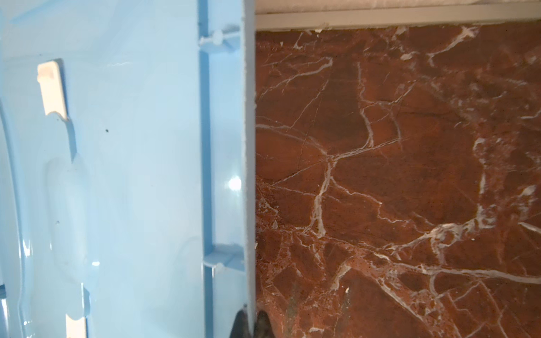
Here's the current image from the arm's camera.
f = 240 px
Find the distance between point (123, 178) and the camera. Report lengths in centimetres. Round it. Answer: 12 cm.
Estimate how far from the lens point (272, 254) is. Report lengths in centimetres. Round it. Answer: 25 cm.
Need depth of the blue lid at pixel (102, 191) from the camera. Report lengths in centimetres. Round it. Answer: 12 cm.
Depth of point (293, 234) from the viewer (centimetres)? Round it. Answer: 26 cm.
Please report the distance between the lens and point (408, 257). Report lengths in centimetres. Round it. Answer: 25 cm.
